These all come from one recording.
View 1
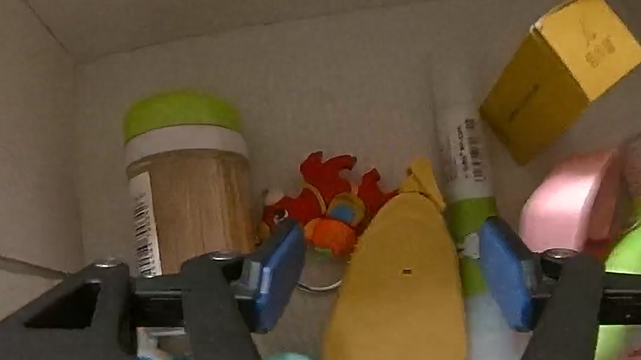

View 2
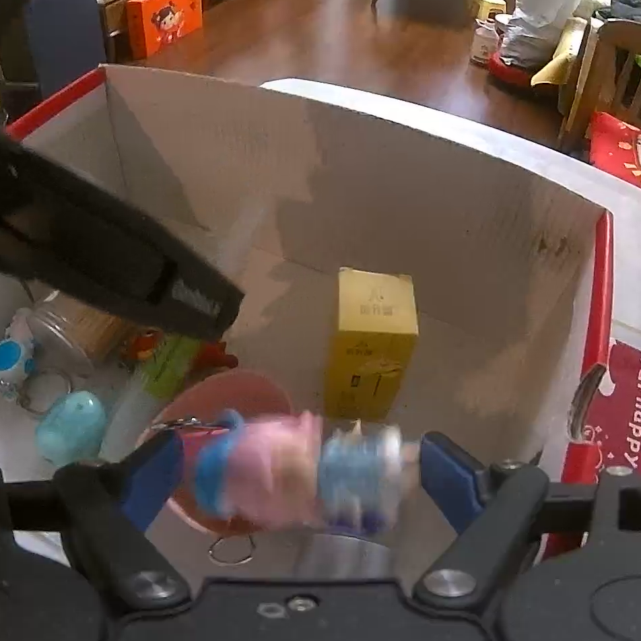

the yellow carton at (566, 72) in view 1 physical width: 3 centimeters
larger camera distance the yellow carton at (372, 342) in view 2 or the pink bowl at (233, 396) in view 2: the pink bowl
